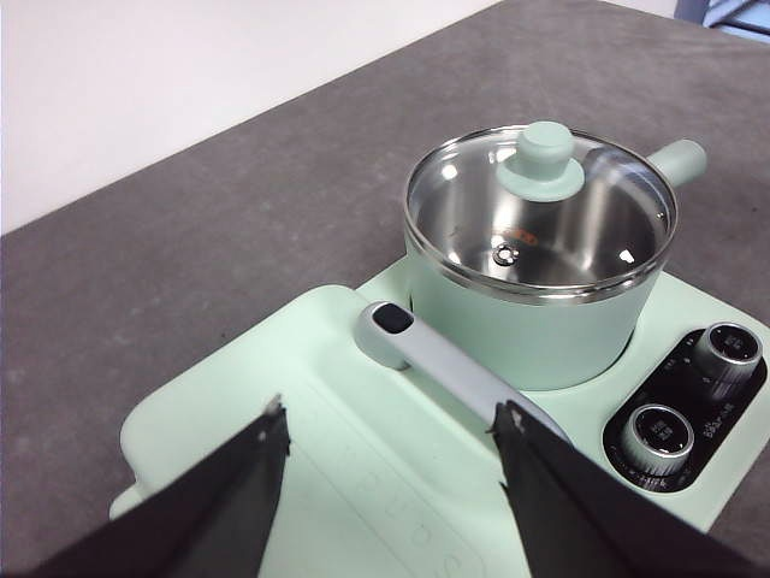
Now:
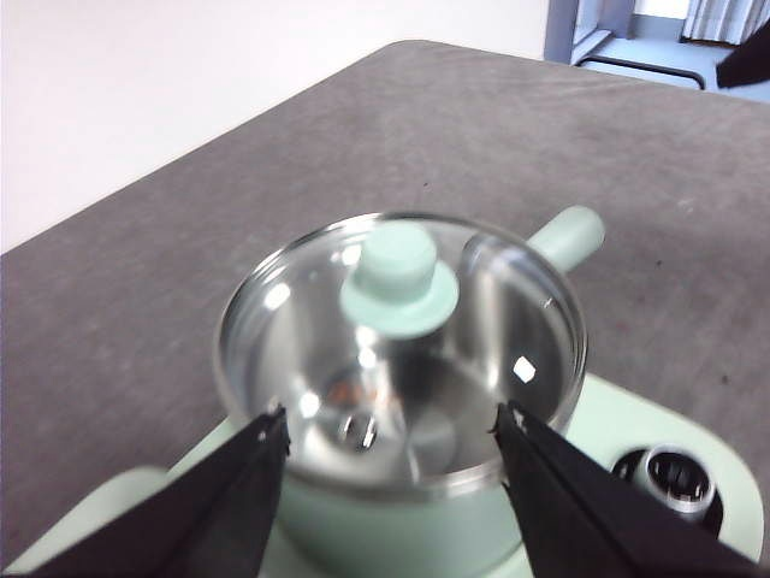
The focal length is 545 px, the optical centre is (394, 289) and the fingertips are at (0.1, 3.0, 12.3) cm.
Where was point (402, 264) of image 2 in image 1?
[550, 147]
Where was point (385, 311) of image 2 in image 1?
[528, 183]
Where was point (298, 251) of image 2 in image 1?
[464, 144]
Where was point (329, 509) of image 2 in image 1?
[472, 304]
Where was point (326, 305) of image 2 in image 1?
[478, 190]
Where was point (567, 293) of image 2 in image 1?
[669, 194]
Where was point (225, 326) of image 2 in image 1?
[411, 182]
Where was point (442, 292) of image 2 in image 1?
[572, 176]
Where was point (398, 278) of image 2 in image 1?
[545, 156]
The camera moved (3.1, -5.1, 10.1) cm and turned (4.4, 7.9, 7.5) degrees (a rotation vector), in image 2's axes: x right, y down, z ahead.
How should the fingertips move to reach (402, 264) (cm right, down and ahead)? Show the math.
Match in image 1: (550, 147)
Lens distortion: small
With the camera's turn undone = (550, 147) rotated by (-4.4, -7.9, -7.5) degrees = (453, 181)
Parallax in y = 181 - 264 = -83 px
Pixels from centre = 181 - 289 = -108 px
Depth = (focal length * move down - pixels from centre * move ahead) / parallax = (545 * (-5.1) - (-108) * 10.1) / (-83) = (-2779.5 - (-1090.8)) / (-83) = -1688.7 / (-83) = 20.3 cm
Right of the camera = (x - centre x) * depth / focal length = (402 - 394) * 20.3 / 545 = 0.3 cm
Down from the camera = (y - centre y) * depth / focal length = (264 - 289) * 20.3 / 545 = -0.9 cm
Offset = (right, down, depth) - fingertips = (0.3, -0.9, 20.3) - (0.1, 3.0, 12.3) = (0.2, -3.9, 8.0) cm
Between the fingers? no
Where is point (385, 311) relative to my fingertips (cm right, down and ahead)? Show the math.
Match in image 1: (528, 183)
Lens distortion: small
With the camera's turn undone = (528, 183) rotated by (-4.4, -7.9, -7.5) degrees = (438, 217)
Parallax in y = 217 - 311 = -94 px
Pixels from centre = 217 - 289 = -72 px
Depth = (focal length * move down - pixels from centre * move ahead) / parallax = (545 * (-5.1) - (-72) * 10.1) / (-94) = (-2779.5 - (-727.2)) / (-94) = -2052.3 / (-94) = 21.8 cm
Right of the camera = (x - centre x) * depth / focal length = (385 - 394) * 21.8 / 545 = -0.4 cm
Down from the camera = (y - centre y) * depth / focal length = (311 - 289) * 21.8 / 545 = 0.9 cm
Offset = (right, down, depth) - fingertips = (-0.4, 0.9, 21.8) - (0.1, 3.0, 12.3) = (-0.5, -2.1, 9.5) cm
Between the fingers? no
